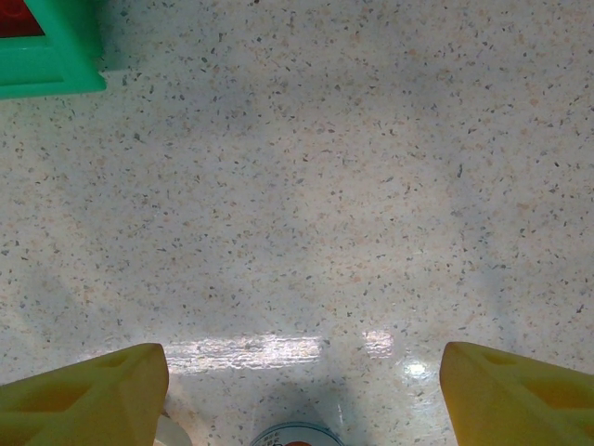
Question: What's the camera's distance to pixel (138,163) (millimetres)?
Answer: 214 mm

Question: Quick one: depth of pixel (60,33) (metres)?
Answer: 0.159 m

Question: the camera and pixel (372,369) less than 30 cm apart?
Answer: yes

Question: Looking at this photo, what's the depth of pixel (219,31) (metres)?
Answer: 0.204 m

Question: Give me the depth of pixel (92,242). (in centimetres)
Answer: 22.1 cm

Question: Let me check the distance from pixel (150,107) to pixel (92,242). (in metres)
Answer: 0.089 m

